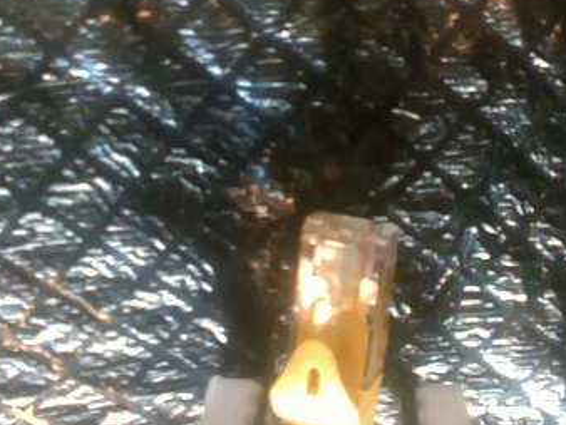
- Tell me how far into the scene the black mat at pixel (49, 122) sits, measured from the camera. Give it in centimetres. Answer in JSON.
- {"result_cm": 12.3}
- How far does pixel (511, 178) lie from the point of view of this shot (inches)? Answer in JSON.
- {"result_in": 5.3}
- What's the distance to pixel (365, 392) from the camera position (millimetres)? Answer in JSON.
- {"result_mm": 127}
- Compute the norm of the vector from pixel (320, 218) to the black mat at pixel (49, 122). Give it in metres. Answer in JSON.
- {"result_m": 0.035}
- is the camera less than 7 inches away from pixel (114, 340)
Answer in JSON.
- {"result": true}
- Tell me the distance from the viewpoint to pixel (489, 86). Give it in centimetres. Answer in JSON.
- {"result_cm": 12.8}
